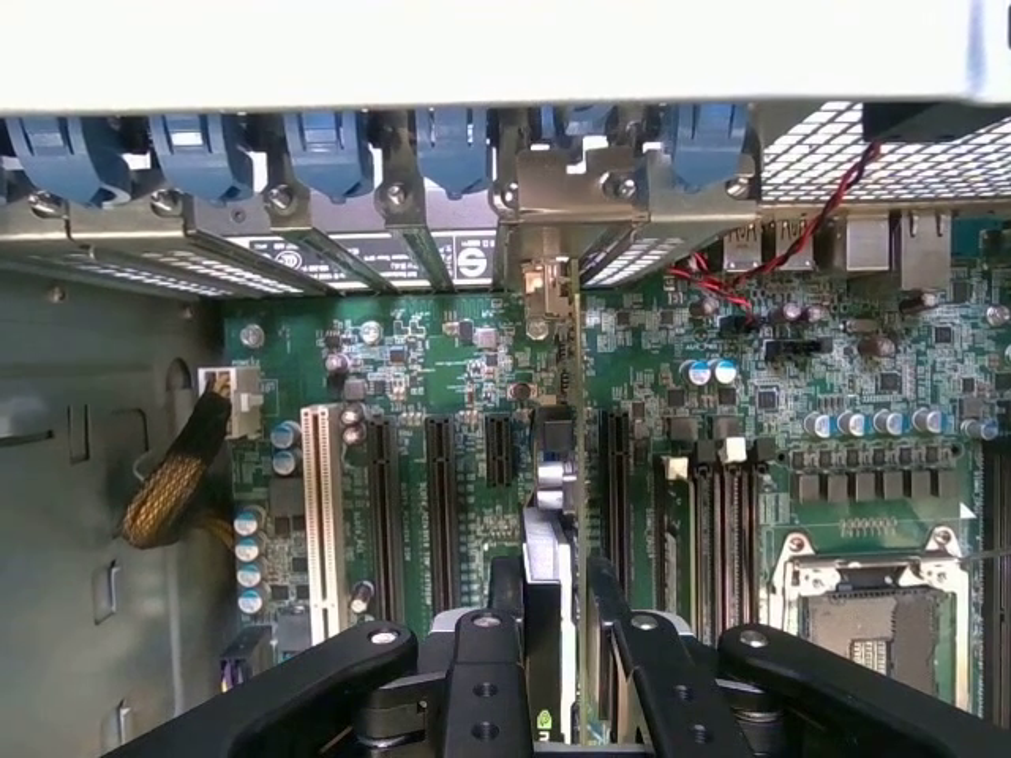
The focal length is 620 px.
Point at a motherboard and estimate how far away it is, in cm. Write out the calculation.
Position in the image: (787, 465)
Edge pixels: (237, 508), (985, 469)
Apparent size = sqrt((985 - 237)^2 + (508 - 469)^2) = 749 px
Real size ≈ 27.4 cm
Depth = focal length * real size / apparent size = 620 * 27.4 / 749 = 22.7 cm
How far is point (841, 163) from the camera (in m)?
0.14
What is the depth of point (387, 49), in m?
0.07
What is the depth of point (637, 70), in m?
0.07
